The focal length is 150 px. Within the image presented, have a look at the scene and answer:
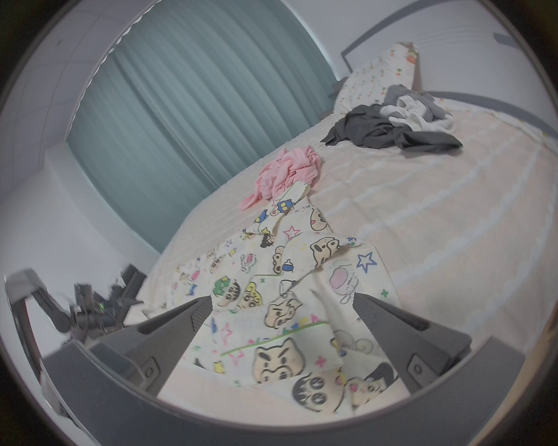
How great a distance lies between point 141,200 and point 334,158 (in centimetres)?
229.2

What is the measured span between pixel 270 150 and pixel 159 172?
1315 mm

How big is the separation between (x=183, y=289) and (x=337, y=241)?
0.423 metres

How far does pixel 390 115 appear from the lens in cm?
27.8

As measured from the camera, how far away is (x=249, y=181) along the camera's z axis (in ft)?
2.697

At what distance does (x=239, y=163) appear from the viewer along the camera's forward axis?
4.856 ft

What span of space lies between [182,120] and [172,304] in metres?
1.660

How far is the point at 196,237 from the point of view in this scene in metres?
0.649

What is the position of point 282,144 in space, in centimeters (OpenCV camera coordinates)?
(3.7, -79.7, 141.2)

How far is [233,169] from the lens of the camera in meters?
1.509

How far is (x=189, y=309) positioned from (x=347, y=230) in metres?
0.209

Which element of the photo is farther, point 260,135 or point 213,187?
point 213,187

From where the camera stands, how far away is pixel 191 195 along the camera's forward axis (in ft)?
5.284

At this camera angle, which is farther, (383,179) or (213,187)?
(213,187)

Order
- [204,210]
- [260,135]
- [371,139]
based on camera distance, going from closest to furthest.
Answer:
[371,139] → [204,210] → [260,135]

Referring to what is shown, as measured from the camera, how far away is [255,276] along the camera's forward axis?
22.0 centimetres

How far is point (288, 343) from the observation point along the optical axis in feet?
0.342

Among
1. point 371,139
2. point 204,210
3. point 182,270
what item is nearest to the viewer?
point 371,139

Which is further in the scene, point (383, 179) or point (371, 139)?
point (371, 139)

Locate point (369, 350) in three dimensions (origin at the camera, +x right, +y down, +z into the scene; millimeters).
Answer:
(82, 114, 96)

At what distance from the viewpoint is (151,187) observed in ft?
4.876

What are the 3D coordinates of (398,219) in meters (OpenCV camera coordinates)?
(0.161, -0.005, 0.169)

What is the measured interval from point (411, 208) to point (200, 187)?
1.808 m
